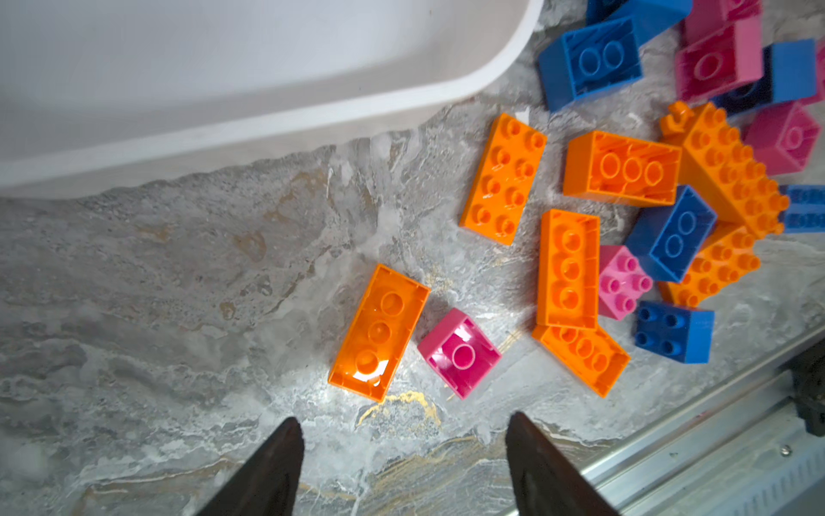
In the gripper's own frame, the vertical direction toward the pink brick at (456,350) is down.
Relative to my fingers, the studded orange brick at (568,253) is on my right.
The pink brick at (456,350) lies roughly 7.8 cm from the fingertips.
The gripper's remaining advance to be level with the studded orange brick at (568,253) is 9.7 cm.
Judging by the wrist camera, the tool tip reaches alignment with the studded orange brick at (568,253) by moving up.
